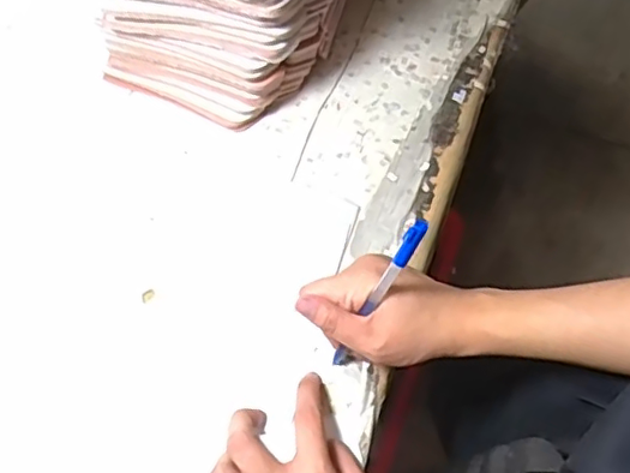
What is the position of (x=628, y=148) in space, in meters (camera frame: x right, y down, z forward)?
(0.709, -0.200, 1.540)

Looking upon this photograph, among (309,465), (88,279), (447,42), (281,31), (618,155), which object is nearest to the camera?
(309,465)

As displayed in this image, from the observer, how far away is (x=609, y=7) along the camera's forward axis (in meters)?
1.663

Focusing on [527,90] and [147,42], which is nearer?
[147,42]

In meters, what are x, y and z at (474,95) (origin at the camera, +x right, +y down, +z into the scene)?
(0.145, -0.128, 0.616)

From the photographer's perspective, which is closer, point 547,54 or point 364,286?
point 364,286

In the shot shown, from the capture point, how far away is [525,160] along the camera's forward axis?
149.4 cm

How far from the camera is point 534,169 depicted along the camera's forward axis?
1.494m

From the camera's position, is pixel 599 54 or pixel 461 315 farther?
pixel 599 54

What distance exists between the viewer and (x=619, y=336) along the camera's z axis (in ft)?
1.386

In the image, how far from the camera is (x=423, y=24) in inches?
25.13

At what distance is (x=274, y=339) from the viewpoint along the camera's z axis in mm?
545

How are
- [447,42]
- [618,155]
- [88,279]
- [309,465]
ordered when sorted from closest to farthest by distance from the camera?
[309,465], [88,279], [447,42], [618,155]

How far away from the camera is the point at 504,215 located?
147.6 centimetres

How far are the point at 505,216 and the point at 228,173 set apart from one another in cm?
101.3

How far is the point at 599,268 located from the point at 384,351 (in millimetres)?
1130

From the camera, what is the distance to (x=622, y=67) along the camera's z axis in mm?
1649

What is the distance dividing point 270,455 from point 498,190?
1125 mm

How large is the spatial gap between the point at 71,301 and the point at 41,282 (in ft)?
0.115

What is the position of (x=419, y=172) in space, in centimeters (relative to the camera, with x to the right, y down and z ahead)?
(9.0, -5.5, 58.3)

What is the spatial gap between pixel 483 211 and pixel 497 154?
13.3 cm

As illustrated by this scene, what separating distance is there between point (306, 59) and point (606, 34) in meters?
1.327

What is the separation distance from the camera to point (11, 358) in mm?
546
